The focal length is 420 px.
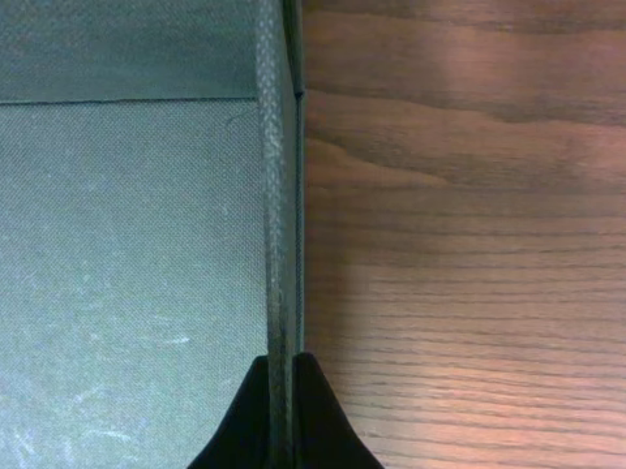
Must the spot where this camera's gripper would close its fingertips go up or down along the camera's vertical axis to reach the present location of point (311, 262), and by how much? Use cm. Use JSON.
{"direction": "up", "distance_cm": 2.5}

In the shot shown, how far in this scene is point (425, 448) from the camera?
0.461ft

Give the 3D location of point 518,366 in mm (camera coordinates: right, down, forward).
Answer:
(64, 42, 138)

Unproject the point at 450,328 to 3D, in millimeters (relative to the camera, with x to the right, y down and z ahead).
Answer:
(43, 30, 137)

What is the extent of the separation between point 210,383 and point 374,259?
6.5cm

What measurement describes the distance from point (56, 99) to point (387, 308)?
12.0 cm

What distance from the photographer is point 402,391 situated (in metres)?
0.139

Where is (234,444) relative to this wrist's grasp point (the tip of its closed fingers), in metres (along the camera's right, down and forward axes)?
(-0.003, -0.005, -0.037)

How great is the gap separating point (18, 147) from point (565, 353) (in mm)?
181

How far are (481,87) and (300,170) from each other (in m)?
0.060

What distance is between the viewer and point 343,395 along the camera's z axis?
140 millimetres

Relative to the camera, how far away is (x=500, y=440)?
140mm

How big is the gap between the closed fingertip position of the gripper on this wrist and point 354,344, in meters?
0.048

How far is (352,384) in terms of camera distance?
13.9 centimetres

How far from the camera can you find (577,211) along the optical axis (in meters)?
0.134

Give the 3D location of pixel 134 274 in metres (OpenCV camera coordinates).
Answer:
(-0.056, 0.013, 0.129)

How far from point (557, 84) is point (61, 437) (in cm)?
19.4

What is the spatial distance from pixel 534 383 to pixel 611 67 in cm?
9.8

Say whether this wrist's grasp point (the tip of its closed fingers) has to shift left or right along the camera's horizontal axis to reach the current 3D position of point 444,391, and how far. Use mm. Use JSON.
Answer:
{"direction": "right", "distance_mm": 50}

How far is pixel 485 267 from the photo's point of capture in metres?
0.136

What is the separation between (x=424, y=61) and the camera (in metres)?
0.131

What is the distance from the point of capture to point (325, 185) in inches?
5.29
